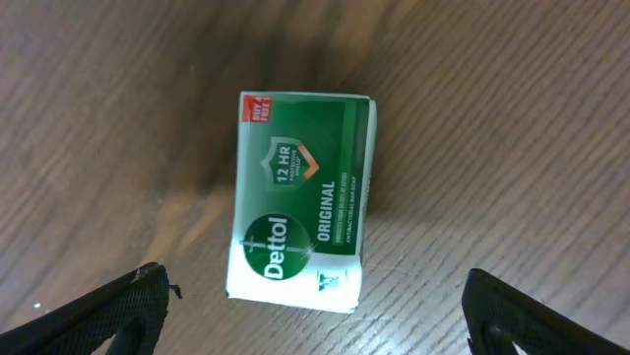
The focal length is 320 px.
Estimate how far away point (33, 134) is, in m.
0.174
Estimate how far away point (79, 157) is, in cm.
17.1
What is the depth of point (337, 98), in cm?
12.3
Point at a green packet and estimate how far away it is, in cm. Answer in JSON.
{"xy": [307, 131], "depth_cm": 12.4}
